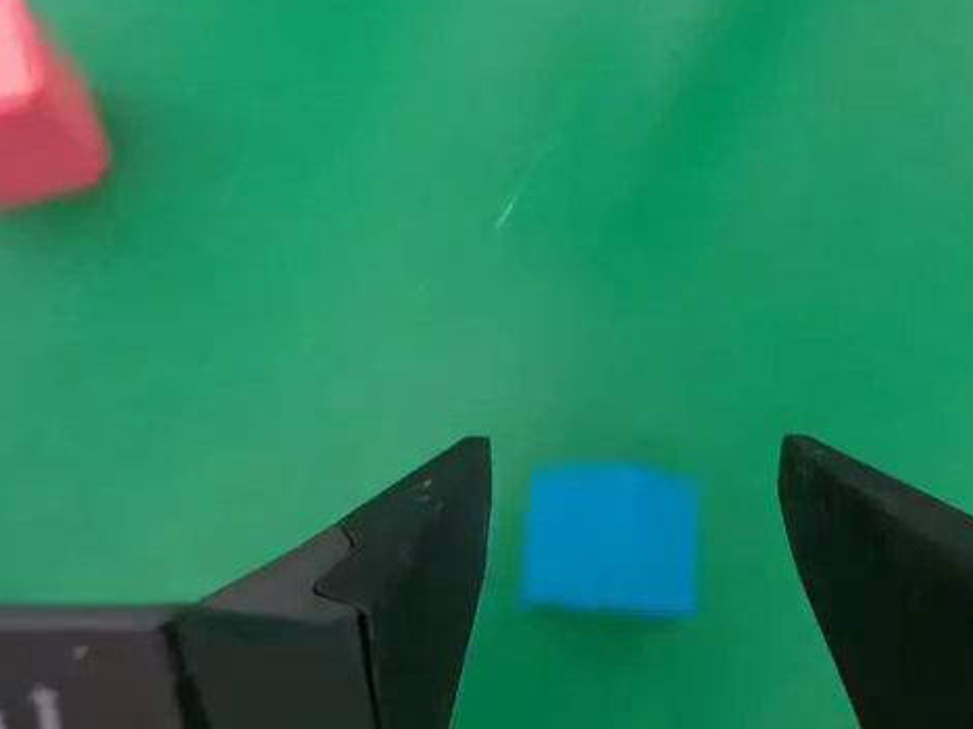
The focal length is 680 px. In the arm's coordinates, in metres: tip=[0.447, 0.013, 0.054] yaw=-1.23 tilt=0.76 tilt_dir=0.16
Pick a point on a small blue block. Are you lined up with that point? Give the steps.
Small blue block: pixel (611, 538)
Where the gripper would land if lowered straight down: (594, 512)
Offset right in the image ≈ 0.002 m
Offset up in the image ≈ -0.005 m
Image right, in the arm's axes = (cos(yaw), sin(yaw)) = (cos(-1.23), sin(-1.23)) = (0.334, -0.942)
Image up, in the arm's axes = (-sin(yaw), cos(yaw)) = (0.942, 0.334)
Move = offset right × image right + offset up × image up = 0.002 × (0.334, -0.942) + (-0.005) × (0.942, 0.334) = (-0.004, -0.004) m
Target = tip + move = (0.447, 0.013) + (-0.004, -0.004) = (0.443, 0.009) m
Distance to move = √((-0.004)² + (-0.004)²) = 0.006 m
Lined up (within 0.02 m)? 0.006 < 0.02, so yes
